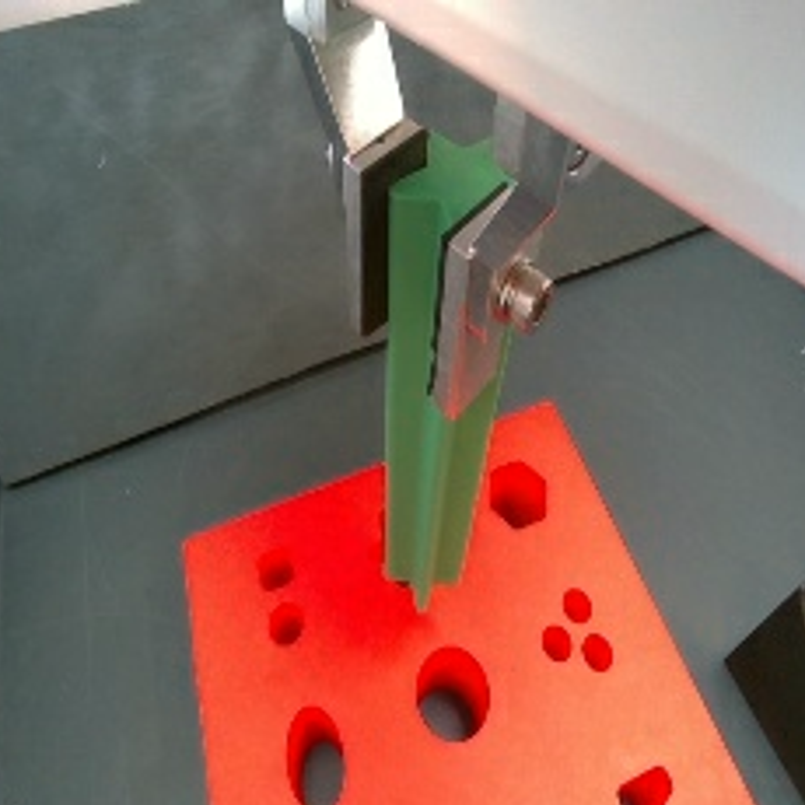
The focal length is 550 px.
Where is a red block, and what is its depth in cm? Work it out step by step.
Pixel: (593, 764)
Edge pixels: (202, 699), (672, 649)
Size in the image = √((672 - 202)² + (699 - 649)²) = 473 px
Physical size ≈ 23.4 cm
Depth = focal length · physical size / size in the image = 550 · 23.4 / 473 = 27.2 cm
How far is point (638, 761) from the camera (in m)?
0.250
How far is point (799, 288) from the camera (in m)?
0.459
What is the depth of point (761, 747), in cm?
29.8
